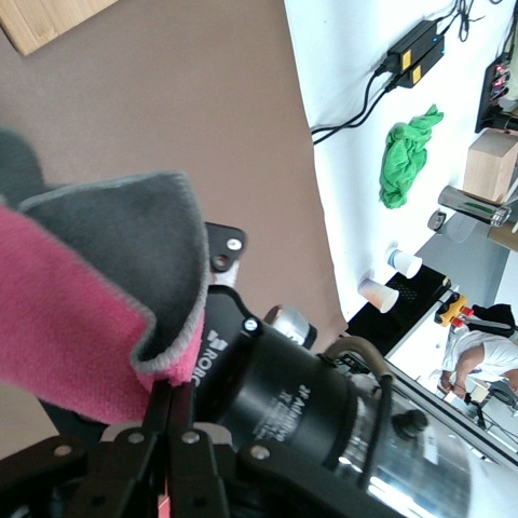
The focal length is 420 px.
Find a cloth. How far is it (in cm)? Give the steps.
Location: (406, 140)
Edges: (385, 204), (418, 116)
Apparent size = sqrt((418 - 385)^2 + (204 - 116)^2) = 94 px
Actual size: about 21.2 cm
Distance from the camera = focal length * actual size / apparent size = 420 * 21.2 / 94 = 94.7 cm
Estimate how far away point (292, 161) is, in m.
0.758
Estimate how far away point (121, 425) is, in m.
0.138
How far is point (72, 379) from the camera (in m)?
0.171
